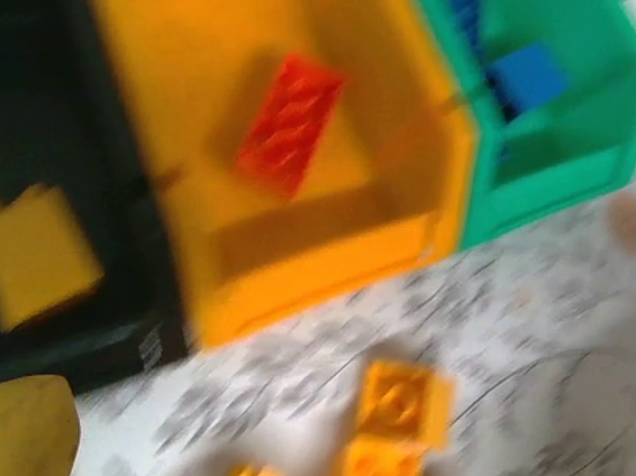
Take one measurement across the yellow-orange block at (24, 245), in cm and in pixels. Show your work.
True span ≈ 4.0 cm
Opposite edges: (6, 206), (54, 306)
Span in the image = √((54 - 6)² + (306 - 206)²) = 111 px
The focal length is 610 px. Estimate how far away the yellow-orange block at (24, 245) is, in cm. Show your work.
Depth = focal length × true span / span in the image = 610 × 4.0 / 111 = 22.0 cm
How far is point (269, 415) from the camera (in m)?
0.259
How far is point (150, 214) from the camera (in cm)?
19.2
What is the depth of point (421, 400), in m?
0.262
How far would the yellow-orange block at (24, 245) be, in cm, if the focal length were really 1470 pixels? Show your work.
Depth = focal length × true span / span in the image = 1470 × 4.0 / 111 = 53.0 cm
